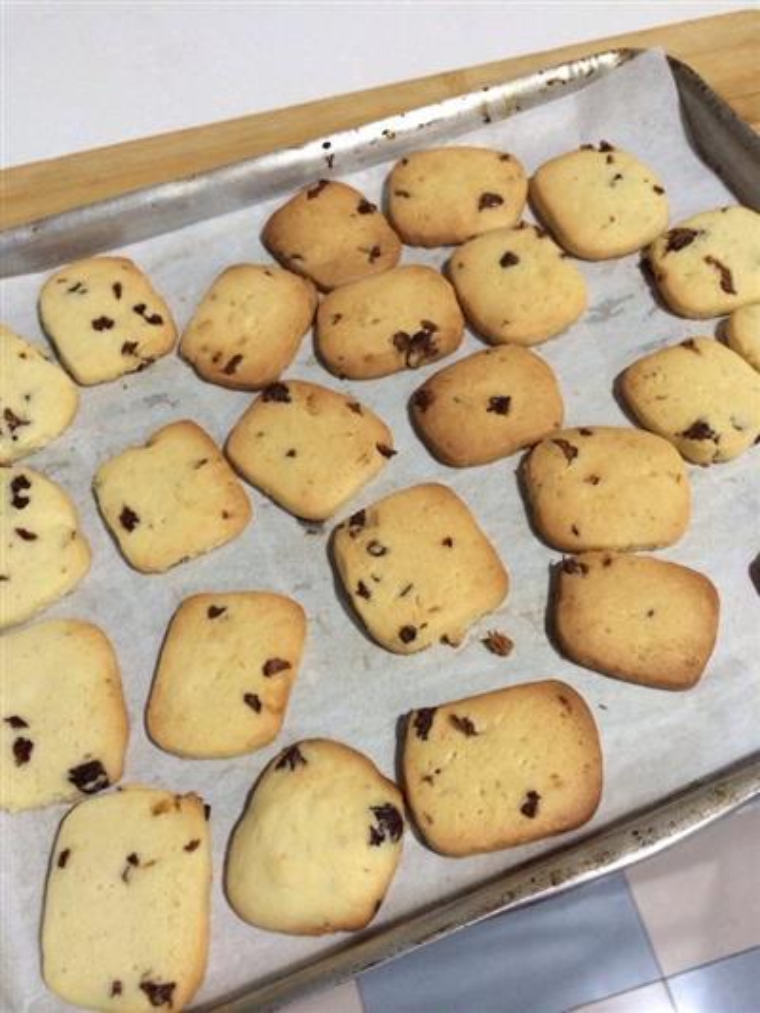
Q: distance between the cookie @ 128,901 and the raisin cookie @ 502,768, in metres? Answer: Roughly 0.108m
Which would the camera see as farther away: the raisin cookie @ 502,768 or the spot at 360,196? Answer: The spot at 360,196
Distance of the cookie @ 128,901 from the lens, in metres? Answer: Roughly 0.443m
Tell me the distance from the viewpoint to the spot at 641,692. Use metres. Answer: Roughly 0.472m
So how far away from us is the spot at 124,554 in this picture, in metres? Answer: Roughly 0.498m
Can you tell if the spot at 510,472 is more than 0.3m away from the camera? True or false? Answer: True
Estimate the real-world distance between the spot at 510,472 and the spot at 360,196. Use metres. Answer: Roughly 0.115m
